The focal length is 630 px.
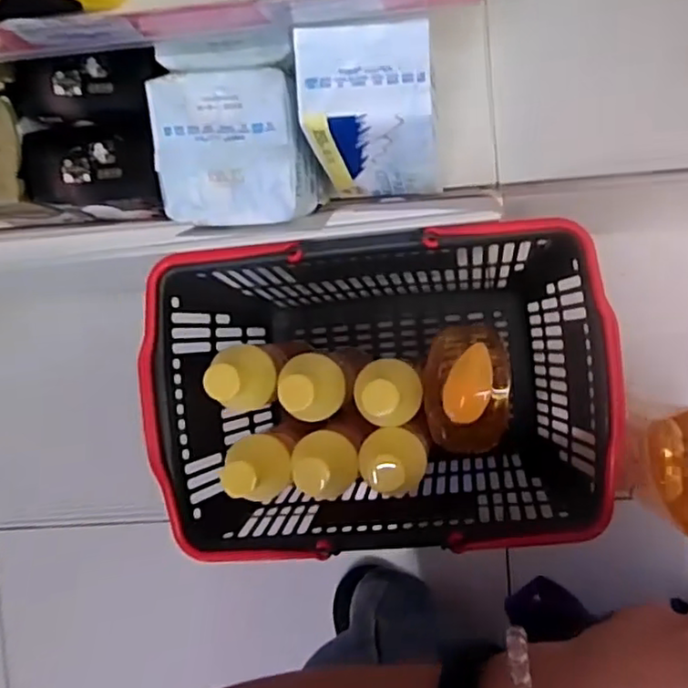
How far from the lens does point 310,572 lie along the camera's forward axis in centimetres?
110.0

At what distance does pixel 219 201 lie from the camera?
1.245 feet

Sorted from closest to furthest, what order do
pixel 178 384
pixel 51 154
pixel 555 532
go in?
pixel 51 154, pixel 555 532, pixel 178 384

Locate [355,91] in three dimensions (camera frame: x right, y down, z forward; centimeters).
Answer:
(0.7, -12.8, 32.7)

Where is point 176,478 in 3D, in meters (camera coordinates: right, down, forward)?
(-0.137, 0.113, 0.542)

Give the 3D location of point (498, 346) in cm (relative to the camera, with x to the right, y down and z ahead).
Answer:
(16.9, 0.3, 67.0)

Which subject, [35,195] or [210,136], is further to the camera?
[35,195]

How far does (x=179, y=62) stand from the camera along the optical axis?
1.258 ft

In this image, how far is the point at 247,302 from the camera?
0.661 meters

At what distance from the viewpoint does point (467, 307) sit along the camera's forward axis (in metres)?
0.676

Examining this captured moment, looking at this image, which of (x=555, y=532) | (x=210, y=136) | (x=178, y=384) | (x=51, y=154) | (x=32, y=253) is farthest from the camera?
(x=32, y=253)

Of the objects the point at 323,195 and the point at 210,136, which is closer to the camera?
the point at 210,136

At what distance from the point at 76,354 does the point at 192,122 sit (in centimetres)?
62.9

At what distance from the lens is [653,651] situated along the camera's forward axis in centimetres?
22.7

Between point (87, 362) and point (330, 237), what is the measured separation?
55.1 cm

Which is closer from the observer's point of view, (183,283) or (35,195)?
(35,195)

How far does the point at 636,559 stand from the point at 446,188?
19.49 inches

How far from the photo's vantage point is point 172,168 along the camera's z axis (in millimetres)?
378

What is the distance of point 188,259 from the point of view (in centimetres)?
53.7

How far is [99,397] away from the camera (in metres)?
0.947

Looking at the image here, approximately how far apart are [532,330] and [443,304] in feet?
0.326

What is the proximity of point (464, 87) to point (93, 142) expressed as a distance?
9.27 inches

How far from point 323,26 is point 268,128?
0.062 m
